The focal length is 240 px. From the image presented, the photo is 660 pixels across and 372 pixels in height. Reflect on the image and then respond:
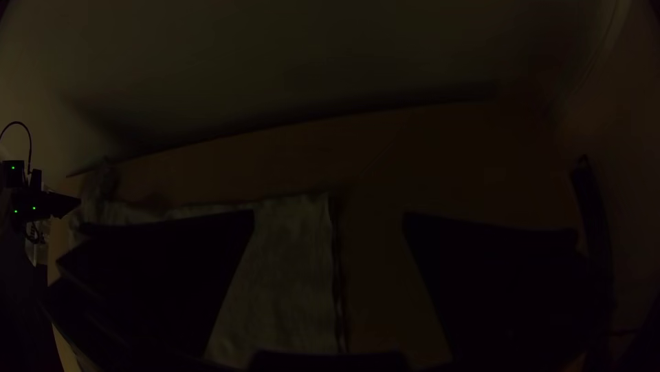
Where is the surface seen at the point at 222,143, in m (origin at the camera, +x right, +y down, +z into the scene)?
(-0.137, -0.017, 0.283)

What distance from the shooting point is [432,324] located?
0.15 meters

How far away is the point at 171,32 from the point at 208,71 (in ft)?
0.22

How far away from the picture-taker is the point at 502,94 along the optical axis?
0.28 meters

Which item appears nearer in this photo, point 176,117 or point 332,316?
point 332,316

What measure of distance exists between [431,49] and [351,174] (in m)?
0.17

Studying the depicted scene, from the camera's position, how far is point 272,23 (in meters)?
0.20

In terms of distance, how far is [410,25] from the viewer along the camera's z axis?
207mm

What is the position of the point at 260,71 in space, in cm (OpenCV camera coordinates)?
(-7.7, -9.7, 24.7)

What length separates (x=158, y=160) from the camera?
0.963ft

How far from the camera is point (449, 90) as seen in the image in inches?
11.30

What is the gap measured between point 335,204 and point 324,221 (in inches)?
0.75

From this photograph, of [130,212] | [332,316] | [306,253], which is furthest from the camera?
[130,212]

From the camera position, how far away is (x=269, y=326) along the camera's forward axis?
172 mm

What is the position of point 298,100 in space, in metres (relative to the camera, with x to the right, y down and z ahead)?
(-0.039, -0.071, 0.290)

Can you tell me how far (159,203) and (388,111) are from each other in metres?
0.32

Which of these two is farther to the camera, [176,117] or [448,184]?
[176,117]

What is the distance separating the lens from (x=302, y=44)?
0.22m

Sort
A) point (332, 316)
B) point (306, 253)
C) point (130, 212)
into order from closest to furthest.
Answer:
point (332, 316) < point (306, 253) < point (130, 212)

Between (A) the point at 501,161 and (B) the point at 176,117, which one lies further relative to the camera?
(B) the point at 176,117

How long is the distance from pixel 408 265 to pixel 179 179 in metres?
0.29

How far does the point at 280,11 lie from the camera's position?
0.610ft

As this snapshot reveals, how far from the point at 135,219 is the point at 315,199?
0.27 meters
